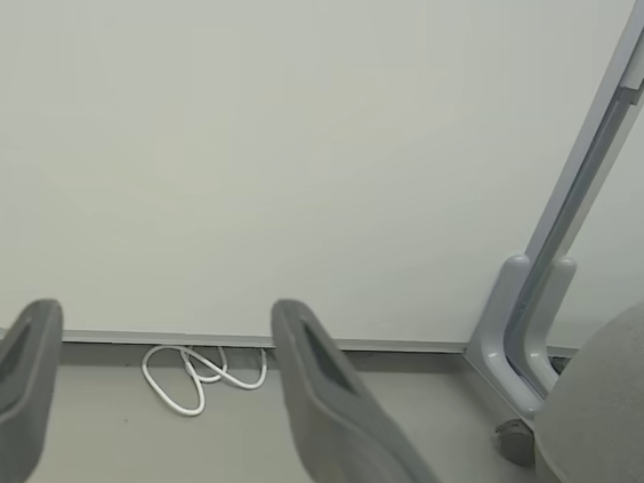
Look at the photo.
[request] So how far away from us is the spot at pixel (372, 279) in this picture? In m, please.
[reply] 0.845 m
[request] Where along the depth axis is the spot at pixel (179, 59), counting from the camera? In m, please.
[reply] 0.623 m
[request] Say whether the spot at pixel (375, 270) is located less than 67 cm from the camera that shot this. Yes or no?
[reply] no
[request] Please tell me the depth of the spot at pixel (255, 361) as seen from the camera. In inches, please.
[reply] 35.4 in
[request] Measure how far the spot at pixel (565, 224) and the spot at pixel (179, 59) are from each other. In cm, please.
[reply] 60.0 cm
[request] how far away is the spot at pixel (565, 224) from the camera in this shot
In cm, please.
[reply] 90.1 cm
